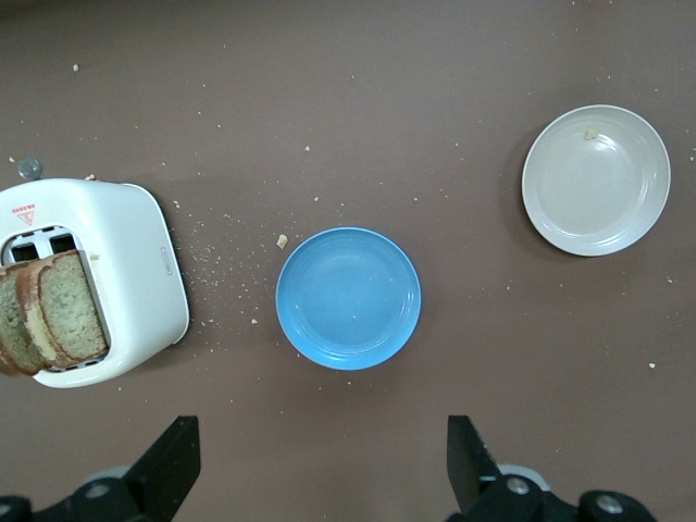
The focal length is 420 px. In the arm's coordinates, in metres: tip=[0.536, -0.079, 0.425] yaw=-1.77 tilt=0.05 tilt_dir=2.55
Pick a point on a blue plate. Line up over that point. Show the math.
Blue plate: at (349, 288)
Where the gripper would land: (350, 268)
Offset right in the image ≈ -0.003 m
Offset up in the image ≈ -0.029 m
Image right, in the arm's axes = (cos(yaw), sin(yaw)) = (cos(-1.77), sin(-1.77)) = (-0.198, -0.980)
Image up, in the arm's axes = (-sin(yaw), cos(yaw)) = (0.980, -0.198)
Move = offset right × image right + offset up × image up = -0.003 × (-0.198, -0.980) + (-0.029) × (0.980, -0.198) = (-0.028, 0.009) m
New position = tip + move = (0.536, -0.079) + (-0.028, 0.009) = (0.508, -0.070) m
Distance to move = √((-0.028)² + 0.009²) = 0.029 m
Lined up before the move (within 0.02 m)? 0.029 ≥ 0.02, so no
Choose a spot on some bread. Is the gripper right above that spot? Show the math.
Bread: at (54, 296)
Where the gripper would land: (350, 268)
Offset right in the image ≈ -0.274 m
Offset up in the image ≈ 0.008 m, ignoring height (the point only appears below the landing spot because of the viewpoint)
Image right, in the arm's axes = (cos(yaw), sin(yaw)) = (cos(-1.77), sin(-1.77)) = (-0.198, -0.980)
Image up, in the arm's axes = (-sin(yaw), cos(yaw)) = (0.980, -0.198)
Move = offset right × image right + offset up × image up = -0.274 × (-0.198, -0.980) + 0.008 × (0.980, -0.198) = (0.062, 0.267) m
New position = tip + move = (0.536, -0.079) + (0.062, 0.267) = (0.598, 0.188) m
Distance to move = √(0.062² + 0.267²) = 0.274 m
Lined up (within 0.02 m)? 0.274 ≥ 0.02, so no
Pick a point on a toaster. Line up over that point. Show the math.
Toaster: at (112, 222)
Where the gripper would land: (350, 268)
Offset right in the image ≈ -0.254 m
Offset up in the image ≈ 0.074 m
Image right, in the arm's axes = (cos(yaw), sin(yaw)) = (cos(-1.77), sin(-1.77)) = (-0.198, -0.980)
Image up, in the arm's axes = (-sin(yaw), cos(yaw)) = (0.980, -0.198)
Move = offset right × image right + offset up × image up = -0.254 × (-0.198, -0.980) + 0.074 × (0.980, -0.198) = (0.123, 0.234) m
New position = tip + move = (0.536, -0.079) + (0.123, 0.234) = (0.659, 0.155) m
Distance to move = √(0.123² + 0.234²) = 0.264 m
Lined up before the move (within 0.02 m)? 0.264 ≥ 0.02, so no
